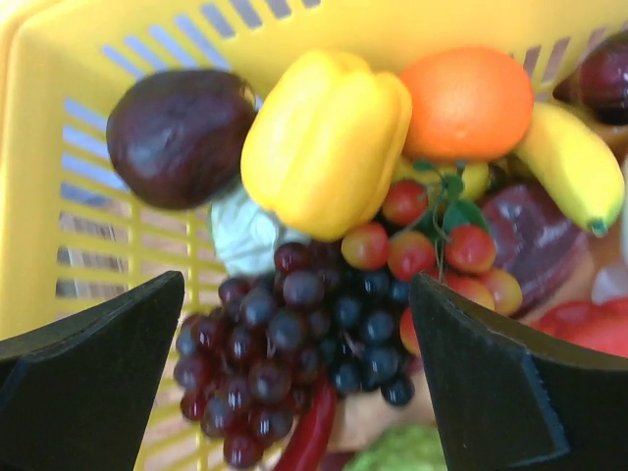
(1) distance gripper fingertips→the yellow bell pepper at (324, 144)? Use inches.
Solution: 2.4in
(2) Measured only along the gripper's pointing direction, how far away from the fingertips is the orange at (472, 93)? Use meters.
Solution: 0.090m
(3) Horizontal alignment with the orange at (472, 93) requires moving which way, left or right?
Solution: right
